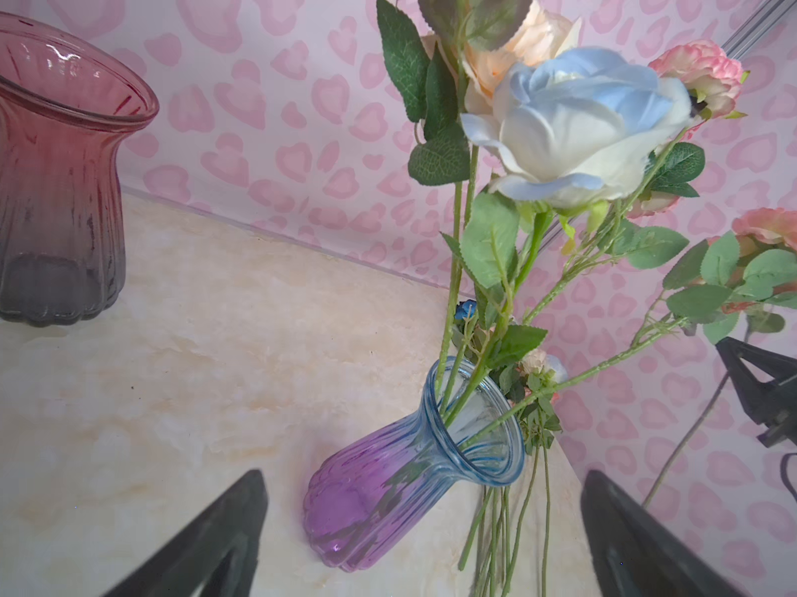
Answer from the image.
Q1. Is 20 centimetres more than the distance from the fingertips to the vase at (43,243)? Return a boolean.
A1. False

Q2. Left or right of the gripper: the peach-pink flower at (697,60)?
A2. Right

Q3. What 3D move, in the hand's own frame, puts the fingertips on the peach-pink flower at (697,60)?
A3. 22.8 centimetres to the right, then 12.7 centimetres up, then 25.8 centimetres forward

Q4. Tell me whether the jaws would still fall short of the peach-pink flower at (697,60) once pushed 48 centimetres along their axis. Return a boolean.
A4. False

